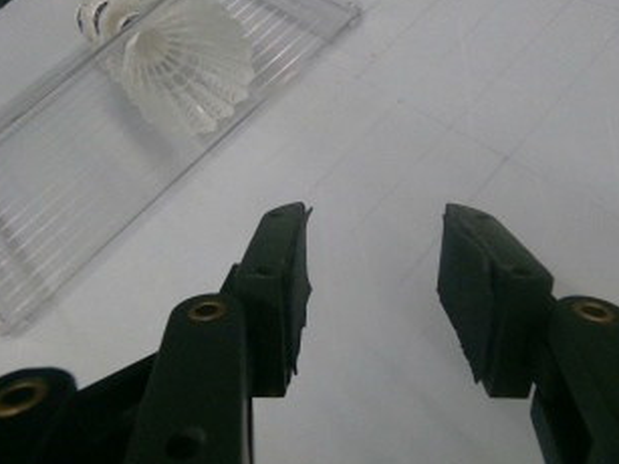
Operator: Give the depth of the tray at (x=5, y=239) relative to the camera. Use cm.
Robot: ~24.5 cm
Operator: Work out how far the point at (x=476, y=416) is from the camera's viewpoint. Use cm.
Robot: ~14.5 cm
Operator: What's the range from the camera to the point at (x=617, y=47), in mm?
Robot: ~194 mm
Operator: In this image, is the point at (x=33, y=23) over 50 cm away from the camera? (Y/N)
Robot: N
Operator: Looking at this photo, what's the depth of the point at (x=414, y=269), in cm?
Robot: ~17.4 cm
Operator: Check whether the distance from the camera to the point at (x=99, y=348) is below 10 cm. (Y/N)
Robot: N
